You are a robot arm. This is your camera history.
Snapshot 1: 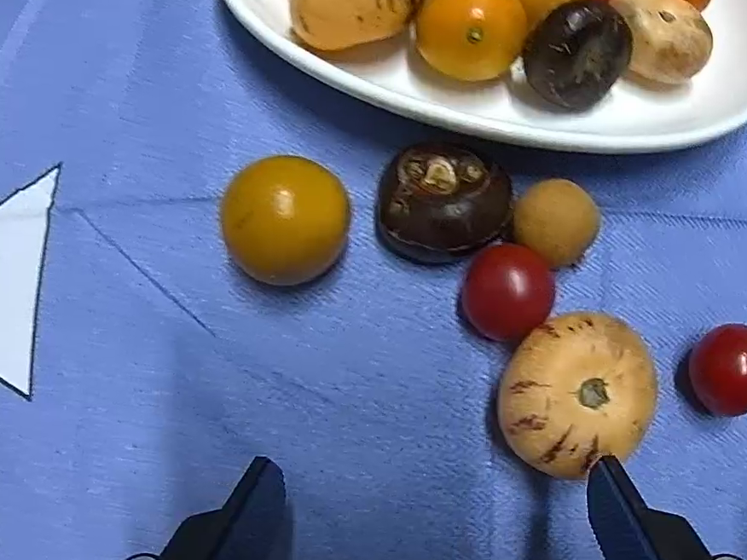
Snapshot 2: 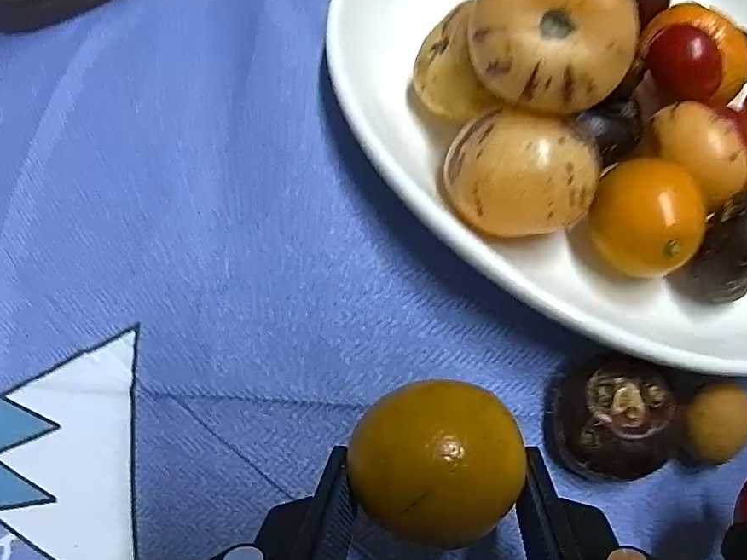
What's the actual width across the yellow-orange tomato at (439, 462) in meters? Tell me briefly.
Looks like 0.035 m.
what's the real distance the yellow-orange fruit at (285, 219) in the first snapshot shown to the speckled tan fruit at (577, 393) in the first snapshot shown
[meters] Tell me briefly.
Around 0.087 m.
